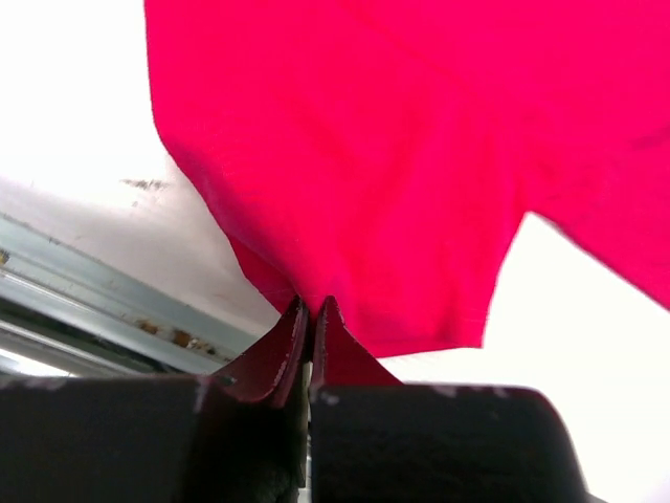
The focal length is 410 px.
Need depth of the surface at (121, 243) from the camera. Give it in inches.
About 6.7 inches.
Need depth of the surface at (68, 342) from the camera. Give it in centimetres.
About 18.2 centimetres.
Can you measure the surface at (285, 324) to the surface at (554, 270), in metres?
About 0.194 metres.
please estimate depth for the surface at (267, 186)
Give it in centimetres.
About 17.0 centimetres.
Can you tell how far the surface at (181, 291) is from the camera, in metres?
About 0.183 metres.
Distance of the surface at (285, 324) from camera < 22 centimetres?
Yes.
